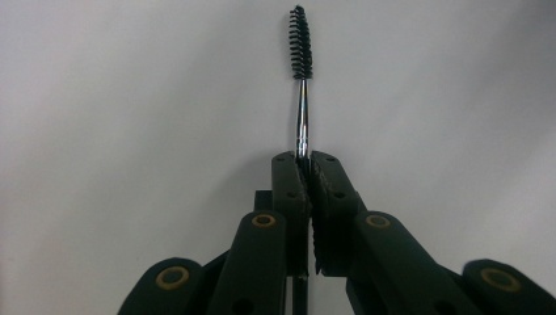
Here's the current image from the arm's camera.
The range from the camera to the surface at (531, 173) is 11 centimeters.
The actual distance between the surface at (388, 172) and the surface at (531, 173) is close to 6 centimeters.
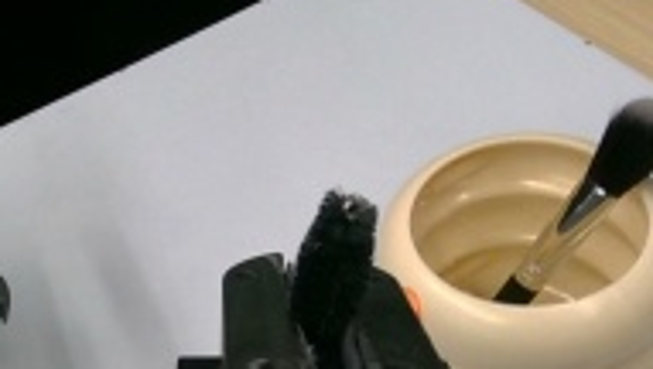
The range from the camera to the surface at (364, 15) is 55 centimeters.
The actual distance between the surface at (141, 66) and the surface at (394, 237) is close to 34 centimeters.
